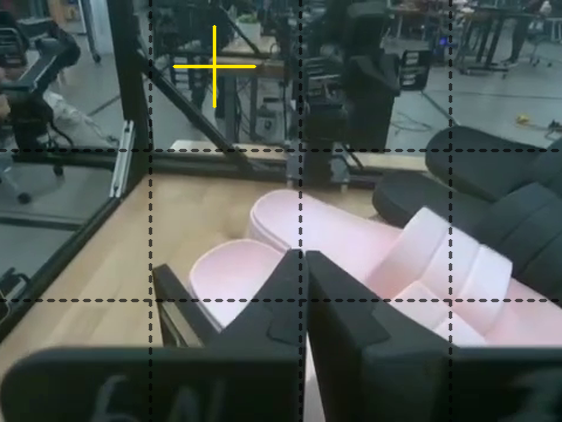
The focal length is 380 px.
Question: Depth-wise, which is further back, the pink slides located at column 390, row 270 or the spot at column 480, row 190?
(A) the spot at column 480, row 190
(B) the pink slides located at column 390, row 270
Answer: (A) the spot at column 480, row 190

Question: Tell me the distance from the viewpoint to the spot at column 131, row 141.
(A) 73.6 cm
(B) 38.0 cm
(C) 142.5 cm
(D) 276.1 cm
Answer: (A) 73.6 cm

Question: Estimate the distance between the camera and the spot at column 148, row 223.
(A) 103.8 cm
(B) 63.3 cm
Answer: (B) 63.3 cm

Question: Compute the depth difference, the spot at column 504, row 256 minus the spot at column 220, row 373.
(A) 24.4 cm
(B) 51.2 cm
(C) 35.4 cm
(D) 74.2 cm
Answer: (A) 24.4 cm

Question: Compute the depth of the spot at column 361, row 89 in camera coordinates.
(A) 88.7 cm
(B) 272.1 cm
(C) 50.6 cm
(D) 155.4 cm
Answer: (C) 50.6 cm

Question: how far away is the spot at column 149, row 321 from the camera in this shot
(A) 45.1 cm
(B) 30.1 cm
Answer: (A) 45.1 cm

